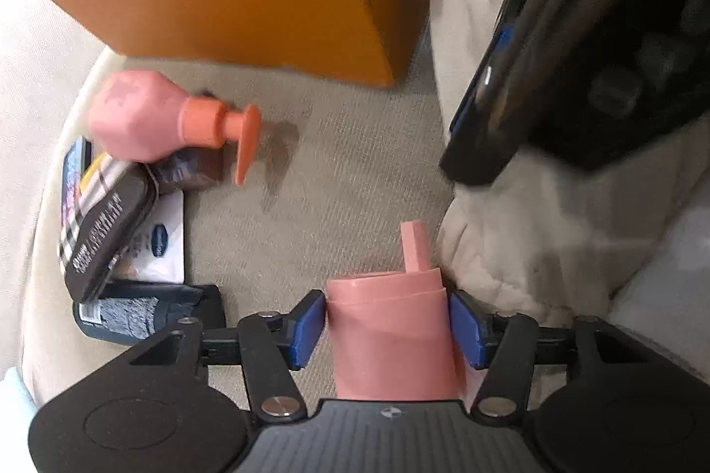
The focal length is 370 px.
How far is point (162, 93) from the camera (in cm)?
16.1
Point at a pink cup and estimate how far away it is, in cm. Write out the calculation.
Pixel: (387, 319)
Edges: (328, 323), (447, 308)
Span in pixels = sqrt((447 - 328)^2 + (323 - 308)^2) = 120 px
Real span ≈ 4.6 cm
Distance = focal length * real span / span in pixels = 370 * 4.6 / 120 = 14.2 cm
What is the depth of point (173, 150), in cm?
17.9
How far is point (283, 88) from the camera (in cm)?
20.1
